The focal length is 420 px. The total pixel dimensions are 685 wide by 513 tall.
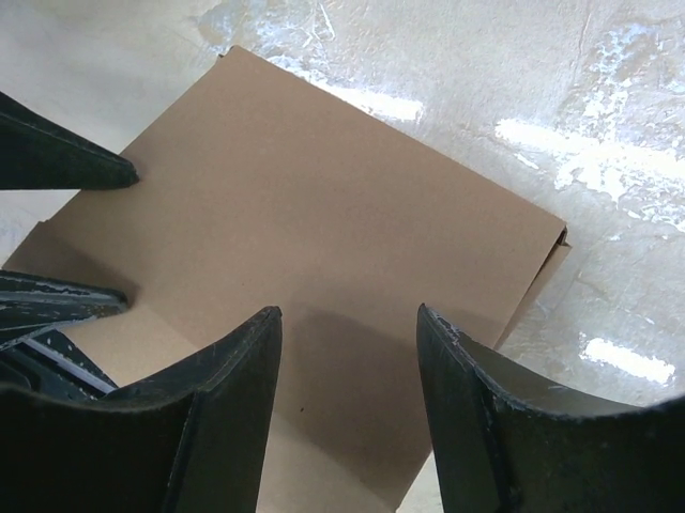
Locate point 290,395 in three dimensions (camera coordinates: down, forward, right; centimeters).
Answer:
(4.8, 15.1, -2.2)

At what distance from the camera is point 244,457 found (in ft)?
0.315

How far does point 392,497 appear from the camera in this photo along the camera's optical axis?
13.7 centimetres

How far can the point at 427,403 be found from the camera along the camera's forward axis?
0.406ft

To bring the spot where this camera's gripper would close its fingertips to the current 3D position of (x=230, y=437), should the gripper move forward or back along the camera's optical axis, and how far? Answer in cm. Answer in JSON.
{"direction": "back", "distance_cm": 6.4}

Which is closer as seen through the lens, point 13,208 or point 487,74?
point 487,74

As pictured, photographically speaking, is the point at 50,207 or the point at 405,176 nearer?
the point at 405,176

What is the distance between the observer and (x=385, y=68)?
0.743ft

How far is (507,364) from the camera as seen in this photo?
3.58 inches

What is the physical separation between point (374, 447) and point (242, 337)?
6.5 cm

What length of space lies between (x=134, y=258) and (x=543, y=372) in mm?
204

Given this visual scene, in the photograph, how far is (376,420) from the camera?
0.476ft

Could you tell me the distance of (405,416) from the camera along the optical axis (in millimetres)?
145

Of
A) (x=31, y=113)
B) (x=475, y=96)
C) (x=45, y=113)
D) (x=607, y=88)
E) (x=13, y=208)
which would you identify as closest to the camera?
(x=31, y=113)

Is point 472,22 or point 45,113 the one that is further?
point 45,113

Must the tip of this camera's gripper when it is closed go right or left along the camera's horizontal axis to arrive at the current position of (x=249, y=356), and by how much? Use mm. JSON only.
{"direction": "left", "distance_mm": 23}

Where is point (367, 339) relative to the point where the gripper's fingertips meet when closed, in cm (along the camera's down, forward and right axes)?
(1.0, 0.7, 0.8)

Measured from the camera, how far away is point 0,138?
0.155 meters

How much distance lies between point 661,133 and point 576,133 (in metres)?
0.034

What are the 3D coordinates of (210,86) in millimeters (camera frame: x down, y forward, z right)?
(-91, 215, -72)

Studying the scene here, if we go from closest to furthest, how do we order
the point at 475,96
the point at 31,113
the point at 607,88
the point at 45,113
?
the point at 31,113
the point at 607,88
the point at 475,96
the point at 45,113

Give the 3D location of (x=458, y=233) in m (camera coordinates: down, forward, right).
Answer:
(-0.012, 0.173, 0.044)

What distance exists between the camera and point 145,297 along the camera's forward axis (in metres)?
0.168

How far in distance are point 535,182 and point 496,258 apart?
62 millimetres

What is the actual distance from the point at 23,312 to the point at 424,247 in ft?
0.481

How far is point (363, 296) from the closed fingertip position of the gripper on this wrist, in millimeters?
16

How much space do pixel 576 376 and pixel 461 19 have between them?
0.189m
